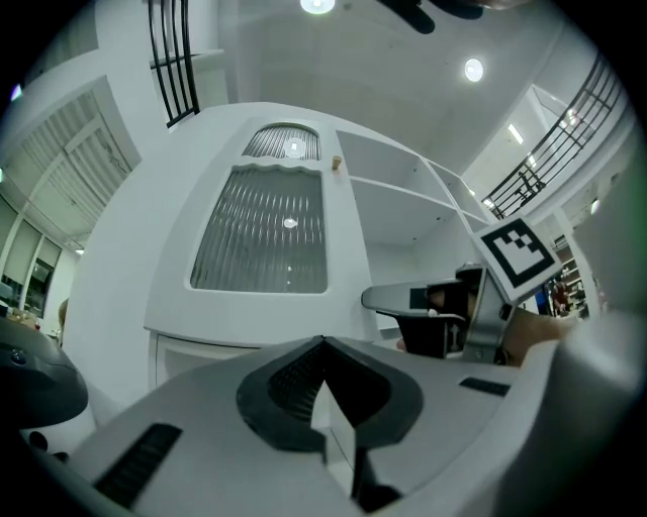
What's nearer the camera in this picture, the door at 266,242 or the surface at 225,298? -> surface at 225,298
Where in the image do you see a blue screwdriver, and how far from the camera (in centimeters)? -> No blue screwdriver visible.
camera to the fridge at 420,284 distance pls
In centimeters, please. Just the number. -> No fridge in this image.
